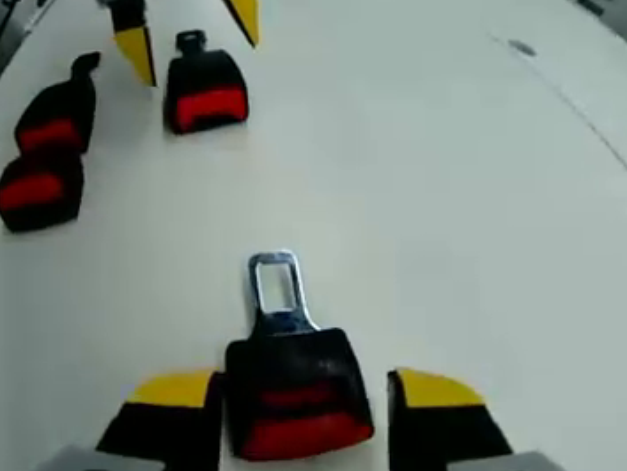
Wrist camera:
line length the surface at (144, 169) to the surface at (422, 124): 19.1 centimeters
depth reading for the surface at (62, 193): 16.4 centimeters
lens-to-surface at (422, 124) distance: 25.4 centimeters
the surface at (144, 169) or the surface at (448, 349) in front: the surface at (448, 349)
real distance the surface at (433, 358) to the surface at (448, 349): 0.9 centimeters
